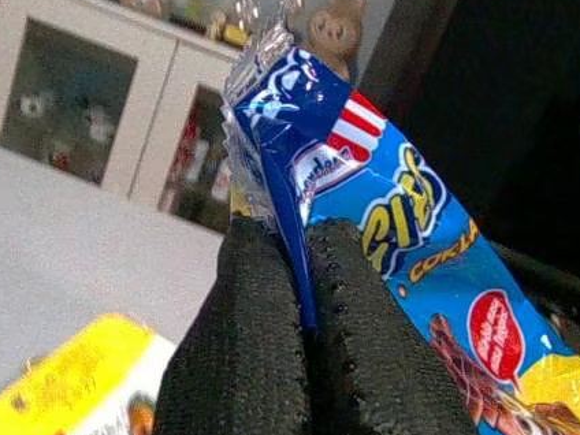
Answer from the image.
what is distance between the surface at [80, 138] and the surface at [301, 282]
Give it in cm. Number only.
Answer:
114.4
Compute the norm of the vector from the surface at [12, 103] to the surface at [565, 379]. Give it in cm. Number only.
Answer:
117.6
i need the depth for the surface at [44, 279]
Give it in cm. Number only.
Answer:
38.9
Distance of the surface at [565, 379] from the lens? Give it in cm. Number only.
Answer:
14.6
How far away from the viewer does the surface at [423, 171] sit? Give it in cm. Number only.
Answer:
12.6
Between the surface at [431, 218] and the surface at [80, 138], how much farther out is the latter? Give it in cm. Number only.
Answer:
99.2
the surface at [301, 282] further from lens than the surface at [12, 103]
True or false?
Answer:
false
